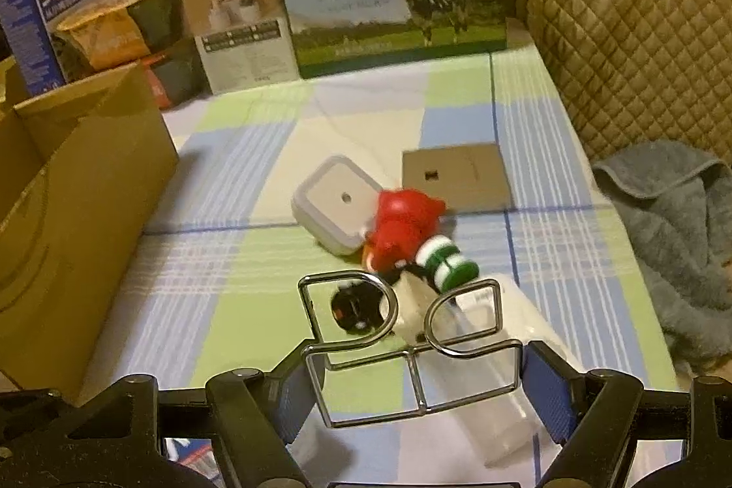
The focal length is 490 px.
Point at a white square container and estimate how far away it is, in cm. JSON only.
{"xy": [336, 202], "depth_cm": 36.2}
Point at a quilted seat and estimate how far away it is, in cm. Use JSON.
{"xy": [640, 3], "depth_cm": 62.6}
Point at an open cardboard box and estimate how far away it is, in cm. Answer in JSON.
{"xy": [33, 225], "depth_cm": 26.1}
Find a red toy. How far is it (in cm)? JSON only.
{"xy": [402, 222], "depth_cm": 34.7}
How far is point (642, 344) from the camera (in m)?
0.28
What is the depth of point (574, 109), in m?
0.73
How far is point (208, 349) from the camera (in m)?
0.32
